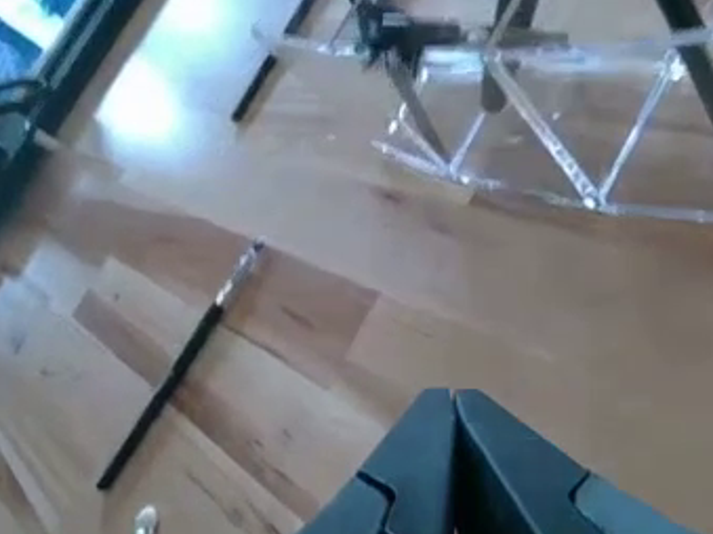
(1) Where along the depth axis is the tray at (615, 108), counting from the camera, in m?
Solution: 0.24 m.
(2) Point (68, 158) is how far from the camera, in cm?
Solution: 57 cm.
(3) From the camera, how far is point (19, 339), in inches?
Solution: 18 in.
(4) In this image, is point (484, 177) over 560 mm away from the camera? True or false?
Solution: False.
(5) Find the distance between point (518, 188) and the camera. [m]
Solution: 0.25 m.
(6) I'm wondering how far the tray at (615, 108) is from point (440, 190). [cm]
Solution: 7 cm.
